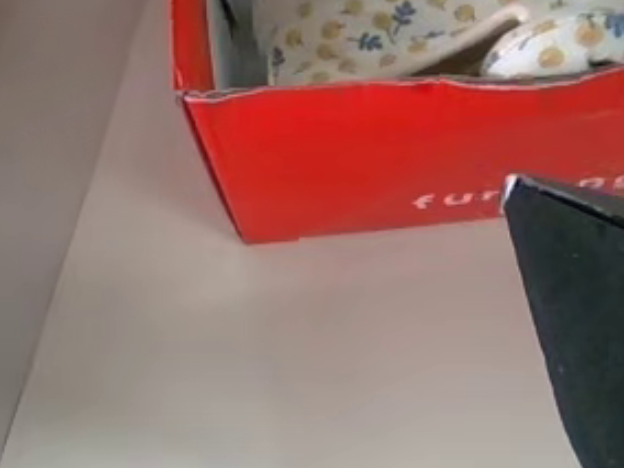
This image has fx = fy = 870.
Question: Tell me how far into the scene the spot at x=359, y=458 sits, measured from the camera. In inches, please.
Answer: Depth: 8.9 inches.

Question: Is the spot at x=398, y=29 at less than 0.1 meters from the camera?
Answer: No.

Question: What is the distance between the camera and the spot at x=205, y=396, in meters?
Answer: 0.236 meters from the camera.

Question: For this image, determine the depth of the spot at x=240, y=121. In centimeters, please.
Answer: Maybe 18.0 centimeters.

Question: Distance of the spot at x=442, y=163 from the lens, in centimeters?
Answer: The depth is 20.8 centimeters.

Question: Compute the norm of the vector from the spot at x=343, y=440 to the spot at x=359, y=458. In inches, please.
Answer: roughly 0.2 inches

